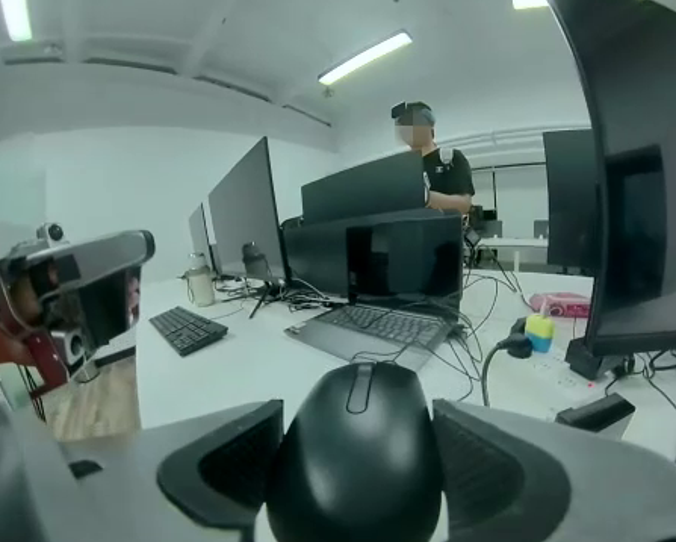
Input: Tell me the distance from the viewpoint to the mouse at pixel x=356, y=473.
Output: Around 0.058 meters
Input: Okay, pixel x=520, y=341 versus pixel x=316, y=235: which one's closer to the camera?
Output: Pixel x=520, y=341
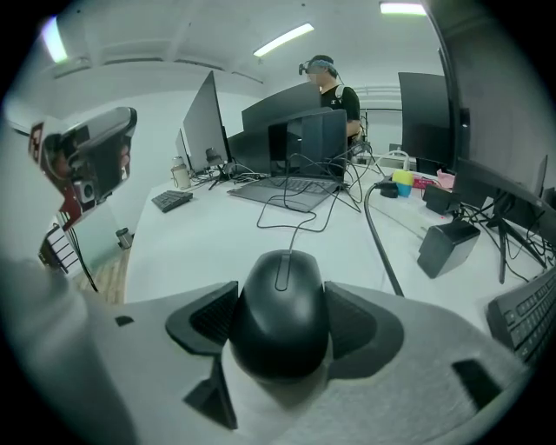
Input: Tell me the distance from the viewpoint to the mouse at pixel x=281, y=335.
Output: Around 0.060 meters
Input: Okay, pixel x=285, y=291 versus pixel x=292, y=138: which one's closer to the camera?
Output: Pixel x=285, y=291
